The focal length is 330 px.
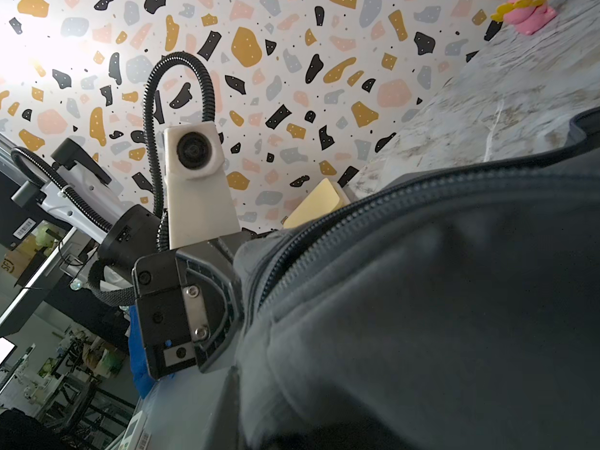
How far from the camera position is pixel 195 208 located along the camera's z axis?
20.3 centimetres

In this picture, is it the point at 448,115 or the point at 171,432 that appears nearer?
the point at 448,115

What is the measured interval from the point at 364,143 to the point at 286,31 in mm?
257

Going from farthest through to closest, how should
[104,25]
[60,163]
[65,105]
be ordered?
[65,105]
[104,25]
[60,163]

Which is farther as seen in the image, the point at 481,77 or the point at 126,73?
the point at 126,73

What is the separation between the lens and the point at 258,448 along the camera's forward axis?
0.068 metres

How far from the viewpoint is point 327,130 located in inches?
26.07

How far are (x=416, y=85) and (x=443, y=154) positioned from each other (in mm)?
238

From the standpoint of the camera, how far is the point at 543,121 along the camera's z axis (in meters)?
0.367

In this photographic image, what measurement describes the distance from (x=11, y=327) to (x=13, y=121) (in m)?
0.506

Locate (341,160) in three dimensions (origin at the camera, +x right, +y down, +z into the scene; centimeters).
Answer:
(8.2, -12.9, 68.9)

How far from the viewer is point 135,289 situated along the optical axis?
18.3cm

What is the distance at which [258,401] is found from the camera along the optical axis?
0.232 ft

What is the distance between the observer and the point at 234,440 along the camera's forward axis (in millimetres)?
68

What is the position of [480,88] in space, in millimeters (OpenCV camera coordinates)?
(249, -184, 488)

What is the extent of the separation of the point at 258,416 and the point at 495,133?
0.437 m

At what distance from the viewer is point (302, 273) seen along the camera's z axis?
0.276 feet

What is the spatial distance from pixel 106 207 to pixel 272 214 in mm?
426

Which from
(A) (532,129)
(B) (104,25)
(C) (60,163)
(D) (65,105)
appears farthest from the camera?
(D) (65,105)

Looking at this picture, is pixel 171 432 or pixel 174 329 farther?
pixel 171 432

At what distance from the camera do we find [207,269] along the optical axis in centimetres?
16.0

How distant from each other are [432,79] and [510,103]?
0.798 feet

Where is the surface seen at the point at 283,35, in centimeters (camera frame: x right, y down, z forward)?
(-3.3, -33.2, 58.4)
